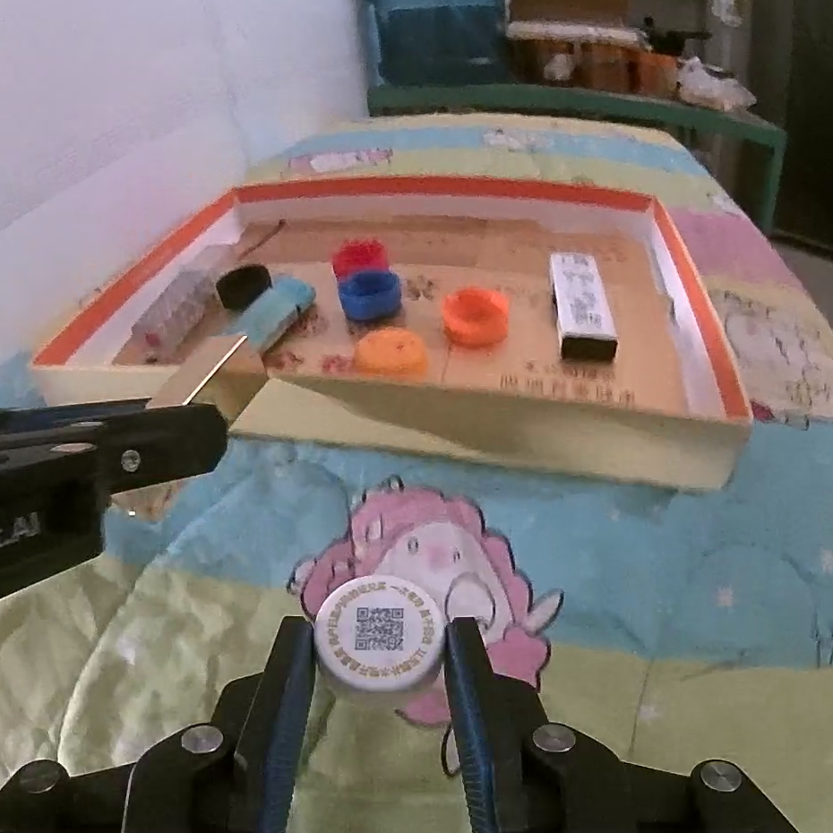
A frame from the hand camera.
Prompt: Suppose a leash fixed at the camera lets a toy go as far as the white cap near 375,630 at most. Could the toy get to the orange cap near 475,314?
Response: no

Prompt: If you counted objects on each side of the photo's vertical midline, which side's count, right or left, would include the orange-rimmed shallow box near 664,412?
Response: right

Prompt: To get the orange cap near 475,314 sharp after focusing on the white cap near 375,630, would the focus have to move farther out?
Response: yes

